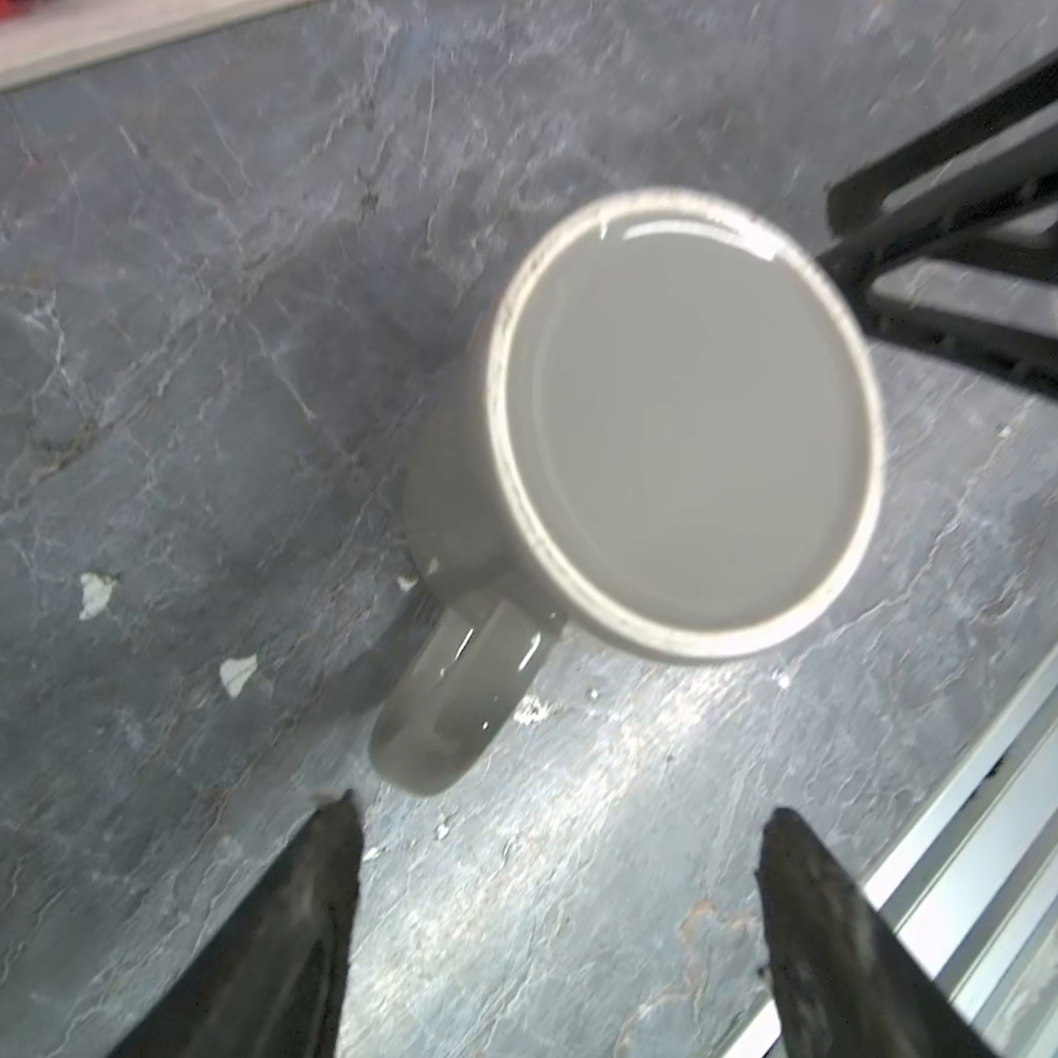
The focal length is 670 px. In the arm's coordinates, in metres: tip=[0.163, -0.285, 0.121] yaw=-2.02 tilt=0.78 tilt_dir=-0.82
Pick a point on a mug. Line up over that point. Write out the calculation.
Mug: pixel (648, 471)
Going straight down, the gripper lands at: (427, 736)
Offset right in the image ≈ 0.017 m
Offset up in the image ≈ 0.052 m
Image right, in the arm's axes = (cos(yaw), sin(yaw)) = (cos(-2.02), sin(-2.02)) = (-0.434, -0.901)
Image up, in the arm's axes = (-sin(yaw), cos(yaw)) = (0.901, -0.434)
Move = offset right * image right + offset up * image up = 0.017 * (-0.434, -0.901) + 0.052 * (0.901, -0.434) = (0.039, -0.038) m
New position = tip + move = (0.163, -0.285) + (0.039, -0.038) = (0.202, -0.323) m
Distance to move = sqrt(0.039^2 + (-0.038)^2) = 0.054 m
Lined up before moving (within 0.02 m)? 0.054 >= 0.02, so no
